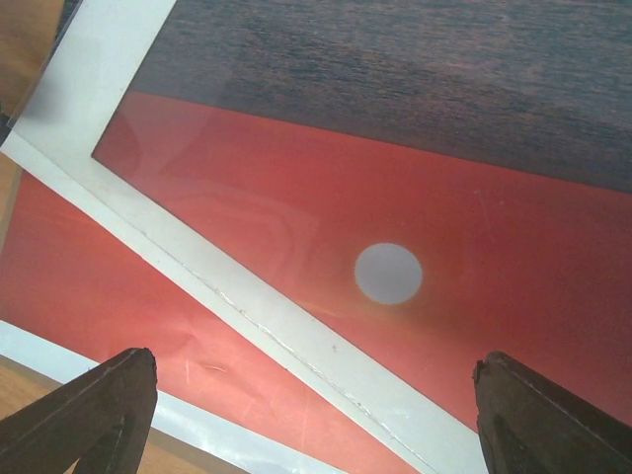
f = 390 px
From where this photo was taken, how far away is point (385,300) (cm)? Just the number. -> 15.1
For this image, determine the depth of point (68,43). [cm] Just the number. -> 20.4
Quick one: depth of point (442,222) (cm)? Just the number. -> 14.7
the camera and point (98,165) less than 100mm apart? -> No
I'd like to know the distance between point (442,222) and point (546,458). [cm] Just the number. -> 9.1
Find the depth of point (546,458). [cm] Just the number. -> 6.6
